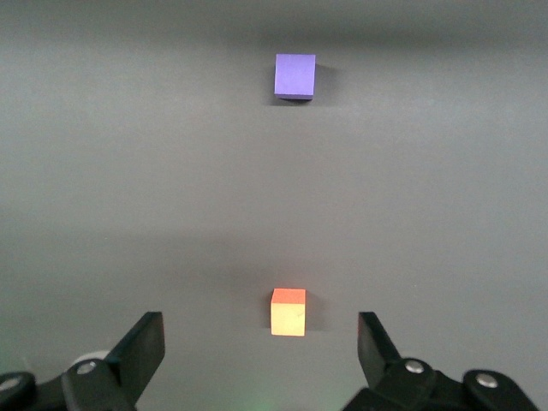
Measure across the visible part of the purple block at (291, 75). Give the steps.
Physical size ≈ 6.0 cm
Endpoints: (275, 75), (313, 77)
Apparent size = √((313 - 275)² + (77 - 75)²) = 38 px
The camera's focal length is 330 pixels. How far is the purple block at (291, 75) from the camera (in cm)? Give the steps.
Depth = focal length · physical size / apparent size = 330 · 6.0 / 38 = 52.1 cm
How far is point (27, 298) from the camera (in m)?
0.703
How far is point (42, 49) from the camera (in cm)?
59.9
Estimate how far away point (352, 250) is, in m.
0.615
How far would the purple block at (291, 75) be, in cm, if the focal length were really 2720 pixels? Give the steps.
Depth = focal length · physical size / apparent size = 2720 · 6.0 / 38 = 429.5 cm
